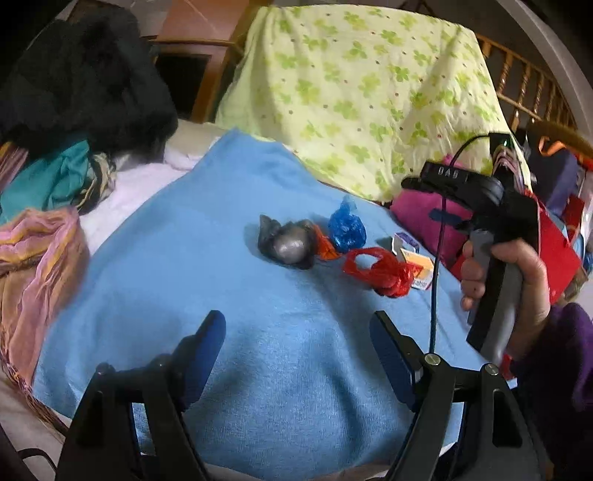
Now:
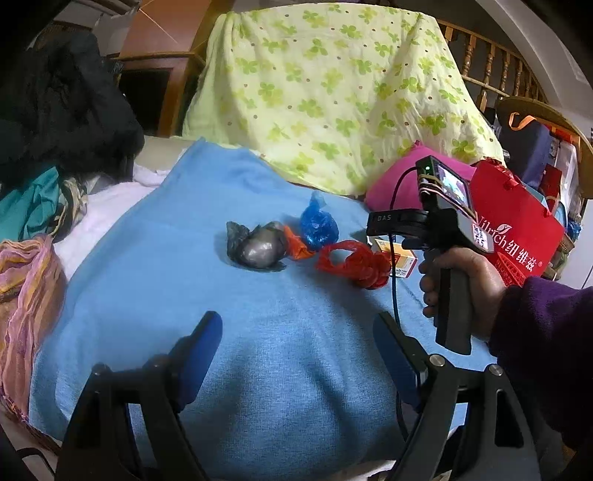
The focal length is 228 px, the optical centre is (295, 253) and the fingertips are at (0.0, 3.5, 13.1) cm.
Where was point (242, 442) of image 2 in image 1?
[253, 433]
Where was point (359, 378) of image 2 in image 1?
[373, 383]
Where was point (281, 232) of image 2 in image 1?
[311, 231]
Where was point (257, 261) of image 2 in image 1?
[286, 257]
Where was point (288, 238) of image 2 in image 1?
[317, 238]
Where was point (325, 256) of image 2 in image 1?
[351, 259]
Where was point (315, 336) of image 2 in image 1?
[336, 337]
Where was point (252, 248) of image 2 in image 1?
[283, 243]
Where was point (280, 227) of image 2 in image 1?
[311, 226]
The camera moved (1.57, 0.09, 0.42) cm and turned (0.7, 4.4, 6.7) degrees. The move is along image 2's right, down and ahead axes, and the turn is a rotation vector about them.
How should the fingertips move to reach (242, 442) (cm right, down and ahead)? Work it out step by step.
In image 1: (253, 433)
Lens distortion: too large to triangulate
Depth by eye ≈ 13.3 cm
Right of the camera ≈ -4.3 cm
Down from the camera ≈ 15.3 cm
From the fingertips = (right, down, depth) - fingertips = (-4.3, 15.3, 13.3) - (0.0, 3.5, 13.1) = (-4.3, 11.8, 0.2) cm
Between the fingers? no
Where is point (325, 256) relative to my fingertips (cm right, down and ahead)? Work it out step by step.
In image 1: (351, 259)
Lens distortion: small
Corrected for the turn = (351, 259) rotated by (-0.7, -4.4, -6.7) degrees = (333, 256)
Parallax in x = 333 - 325 = 8 px, too small to triangulate
Depth by eye ≈ 35.0 cm
Right of the camera = (x - centre x) × depth / focal length = (325 - 295) × 35.0 / 228 = 4.6 cm
Down from the camera = (y - centre y) × depth / focal length = (256 - 253) × 35.0 / 228 = 0.5 cm
From the fingertips = (right, down, depth) - fingertips = (4.6, 0.5, 35.0) - (0.0, 3.5, 13.1) = (4.6, -3.0, 21.9) cm
Between the fingers? no
